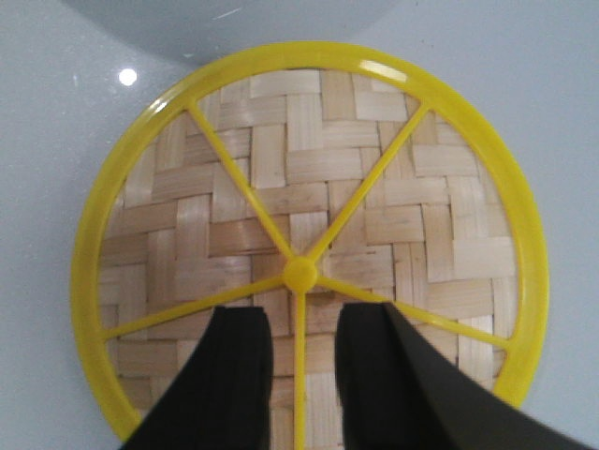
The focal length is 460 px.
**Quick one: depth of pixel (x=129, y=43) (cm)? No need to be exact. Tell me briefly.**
About 25 cm from the camera.

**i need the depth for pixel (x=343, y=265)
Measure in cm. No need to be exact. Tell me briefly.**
I'd estimate 19 cm.

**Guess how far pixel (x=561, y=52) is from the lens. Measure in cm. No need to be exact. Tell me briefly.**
Estimated at 24 cm.

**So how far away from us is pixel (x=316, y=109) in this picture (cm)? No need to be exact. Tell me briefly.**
I'd estimate 21 cm.

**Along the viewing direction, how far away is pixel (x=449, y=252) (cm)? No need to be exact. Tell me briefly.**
The depth is 20 cm.

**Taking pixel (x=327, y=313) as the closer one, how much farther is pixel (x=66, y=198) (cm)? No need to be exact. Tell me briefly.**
By about 5 cm.

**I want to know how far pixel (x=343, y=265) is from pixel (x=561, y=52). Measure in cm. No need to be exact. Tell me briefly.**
About 16 cm.

